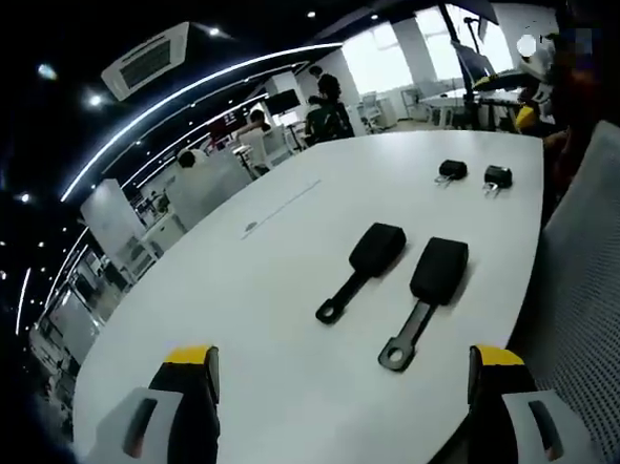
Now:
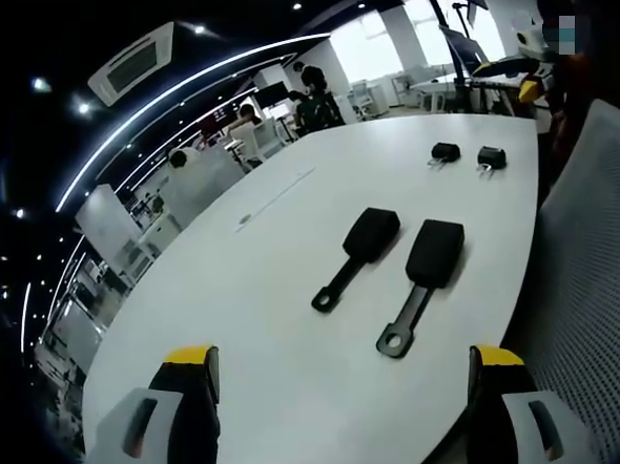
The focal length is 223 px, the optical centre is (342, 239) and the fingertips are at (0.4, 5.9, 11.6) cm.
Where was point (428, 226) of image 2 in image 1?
[433, 243]
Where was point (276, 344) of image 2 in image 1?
[278, 352]
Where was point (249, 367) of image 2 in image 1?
[249, 373]
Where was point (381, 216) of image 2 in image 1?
[388, 232]
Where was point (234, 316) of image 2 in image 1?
[236, 322]
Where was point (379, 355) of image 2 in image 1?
[381, 368]
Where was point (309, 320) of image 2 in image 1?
[312, 331]
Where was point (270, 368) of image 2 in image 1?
[271, 375]
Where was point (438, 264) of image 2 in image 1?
[442, 282]
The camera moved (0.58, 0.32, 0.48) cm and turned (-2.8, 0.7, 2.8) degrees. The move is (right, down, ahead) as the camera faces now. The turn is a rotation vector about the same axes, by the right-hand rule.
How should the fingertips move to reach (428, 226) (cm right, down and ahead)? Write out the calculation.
Match in image 1: (433, 243)
Lens distortion: small
Without the rotation = (433, 243) rotated by (2.8, -0.7, -2.8) degrees = (430, 228)
Disparity in x = 430 − 428 = 2 px, too small to triangulate
Depth ≈ 24.2 cm
Right of the camera ≈ 9.9 cm
Down from the camera ≈ -1.5 cm
Offset = (right, down, depth) − fingertips = (9.9, -1.5, 24.2) − (0.4, 5.9, 11.6) = (9.5, -7.4, 12.6) cm
Would closing now pinch that exact spot? no
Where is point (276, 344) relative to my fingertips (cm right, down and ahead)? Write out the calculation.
Match in image 1: (278, 352)
Lens distortion: too large to triangulate
Depth ≈ 24.1 cm
Right of the camera ≈ -7.9 cm
Down from the camera ≈ 12.8 cm
Offset = (right, down, depth) − fingertips = (-7.9, 12.8, 24.1) − (0.4, 5.9, 11.6) = (-8.3, 6.9, 12.5) cm
Would closing now pinch that exact spot? no
